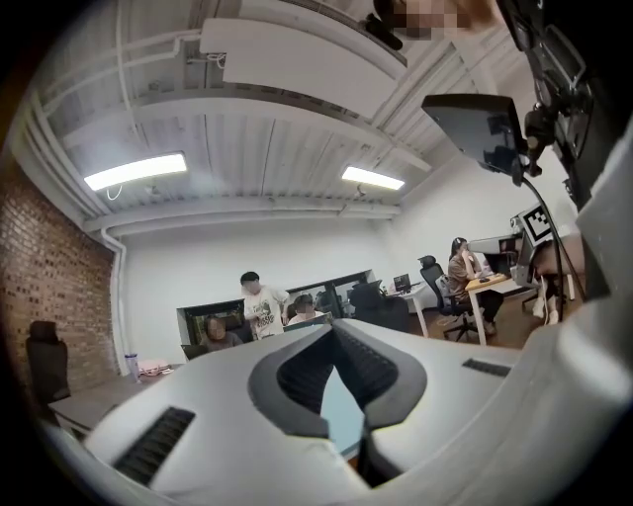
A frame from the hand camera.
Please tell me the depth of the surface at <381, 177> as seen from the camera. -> 172 cm
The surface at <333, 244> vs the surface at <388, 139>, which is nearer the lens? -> The surface at <388, 139>
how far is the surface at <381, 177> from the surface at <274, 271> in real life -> 200 cm
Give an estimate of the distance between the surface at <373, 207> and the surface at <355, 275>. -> 133 cm
